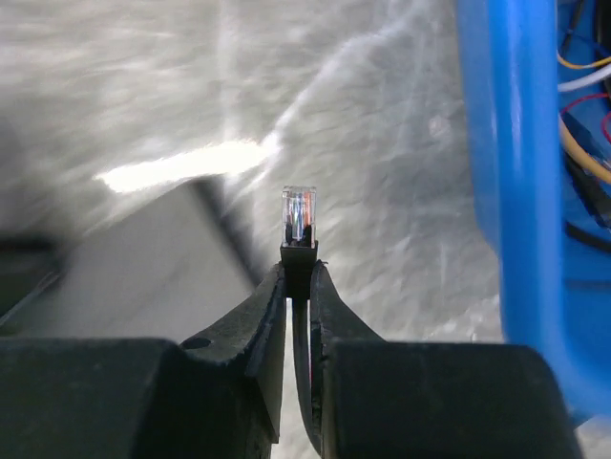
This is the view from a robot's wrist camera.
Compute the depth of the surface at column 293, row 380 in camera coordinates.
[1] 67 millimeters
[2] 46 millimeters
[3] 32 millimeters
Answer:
2
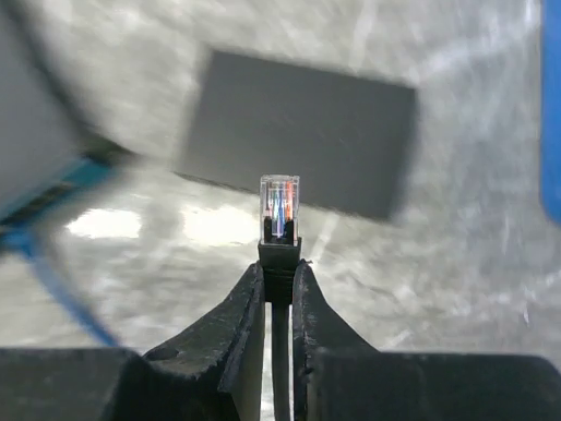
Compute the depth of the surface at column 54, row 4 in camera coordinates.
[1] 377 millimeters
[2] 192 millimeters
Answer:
1
